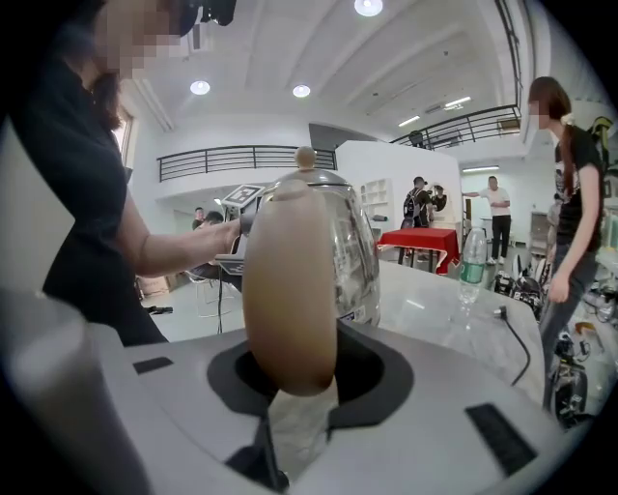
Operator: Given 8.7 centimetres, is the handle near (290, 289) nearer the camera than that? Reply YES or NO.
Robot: YES
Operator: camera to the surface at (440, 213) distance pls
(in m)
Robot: 2.401 metres.
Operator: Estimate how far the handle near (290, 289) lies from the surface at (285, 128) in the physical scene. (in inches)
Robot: About 243.1 inches, straight-line.
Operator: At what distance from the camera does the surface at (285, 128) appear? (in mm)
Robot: I'd estimate 4361 millimetres.
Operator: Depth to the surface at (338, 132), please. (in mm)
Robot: The depth is 5188 millimetres.
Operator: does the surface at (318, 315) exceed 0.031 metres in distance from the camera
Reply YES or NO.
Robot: YES
